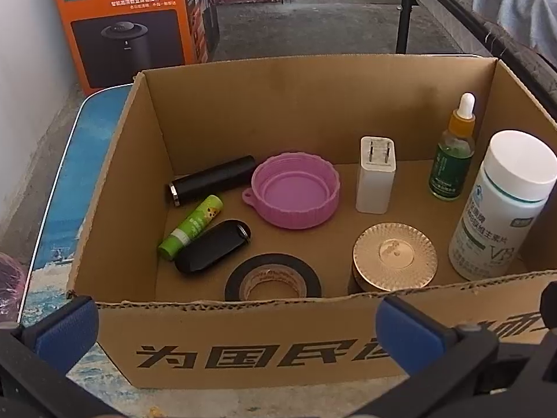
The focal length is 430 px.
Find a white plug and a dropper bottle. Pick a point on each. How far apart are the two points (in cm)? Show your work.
White plug: pixel (376, 153), depth: about 33.6 cm
Dropper bottle: pixel (457, 145), depth: about 32.0 cm
Offset across the image: about 6.8 cm
Depth offset = 33.6 - 32.0 = 1.6 cm
Total distance = sqrt(offset across the image^2 + depth offset^2) = sqrt(6.8^2 + 1.6^2) = 7.0 cm
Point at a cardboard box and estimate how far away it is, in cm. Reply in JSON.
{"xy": [168, 328], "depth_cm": 19.6}
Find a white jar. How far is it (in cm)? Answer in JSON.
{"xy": [517, 173], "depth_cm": 22.1}
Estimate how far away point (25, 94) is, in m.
1.195
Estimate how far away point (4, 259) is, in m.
0.889
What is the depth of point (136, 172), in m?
0.301
